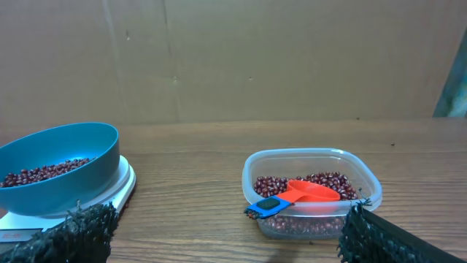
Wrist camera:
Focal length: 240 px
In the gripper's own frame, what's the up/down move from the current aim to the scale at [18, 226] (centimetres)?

Jog 16.9cm down.

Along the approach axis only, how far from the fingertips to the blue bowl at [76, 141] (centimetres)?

28.0cm more.

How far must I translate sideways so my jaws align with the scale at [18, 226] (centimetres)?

Roughly 27.8cm left for the scale at [18, 226].

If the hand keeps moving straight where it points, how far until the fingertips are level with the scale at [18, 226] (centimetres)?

Looks like 15.3cm.

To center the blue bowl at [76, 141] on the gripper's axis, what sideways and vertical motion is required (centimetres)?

It's 26.3cm left and 11.0cm down in the gripper's frame.

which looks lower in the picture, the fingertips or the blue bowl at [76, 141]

In the picture, the fingertips appear lower than the blue bowl at [76, 141].

